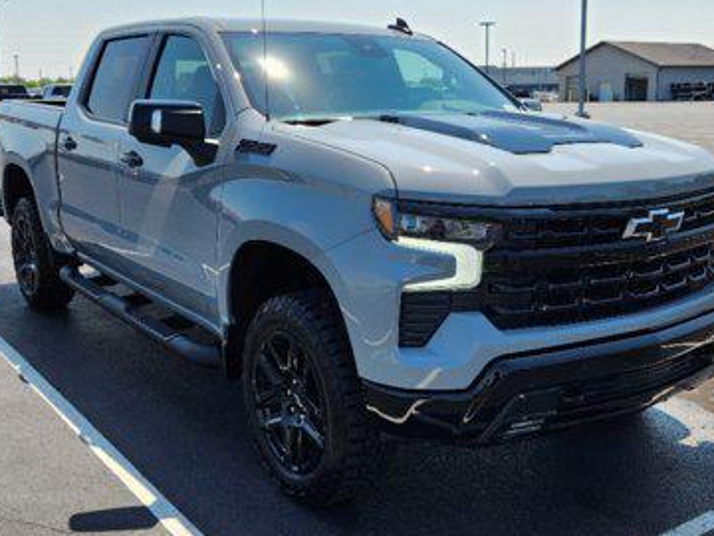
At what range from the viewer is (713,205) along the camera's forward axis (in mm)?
3496

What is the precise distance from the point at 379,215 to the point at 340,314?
475 millimetres

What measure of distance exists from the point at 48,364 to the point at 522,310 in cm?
356

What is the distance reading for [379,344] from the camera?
288cm

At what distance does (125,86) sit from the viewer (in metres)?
4.95

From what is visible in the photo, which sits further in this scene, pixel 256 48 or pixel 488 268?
pixel 256 48

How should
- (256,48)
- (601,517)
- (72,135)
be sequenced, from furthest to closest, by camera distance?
1. (72,135)
2. (256,48)
3. (601,517)

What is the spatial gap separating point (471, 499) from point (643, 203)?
4.63 ft

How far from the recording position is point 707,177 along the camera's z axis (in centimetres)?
342

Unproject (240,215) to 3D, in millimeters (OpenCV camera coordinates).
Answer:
(-481, -221, 3535)

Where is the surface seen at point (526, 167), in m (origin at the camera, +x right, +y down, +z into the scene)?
(0.60, -0.35, 2.94)

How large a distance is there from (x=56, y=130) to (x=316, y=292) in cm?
321

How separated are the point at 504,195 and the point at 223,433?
6.98ft

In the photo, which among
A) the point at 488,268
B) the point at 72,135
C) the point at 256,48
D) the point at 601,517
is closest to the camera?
the point at 488,268

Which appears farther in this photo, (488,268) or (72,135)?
(72,135)

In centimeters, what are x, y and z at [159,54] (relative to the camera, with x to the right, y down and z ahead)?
(-108, -117, 465)

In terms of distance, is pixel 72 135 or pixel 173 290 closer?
pixel 173 290

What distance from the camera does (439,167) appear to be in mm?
2912

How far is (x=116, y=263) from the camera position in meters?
5.01

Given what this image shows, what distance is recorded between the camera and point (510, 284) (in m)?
2.84

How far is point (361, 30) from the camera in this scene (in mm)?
4702

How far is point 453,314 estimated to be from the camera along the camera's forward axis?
9.22 ft

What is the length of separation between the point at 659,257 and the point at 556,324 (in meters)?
0.58
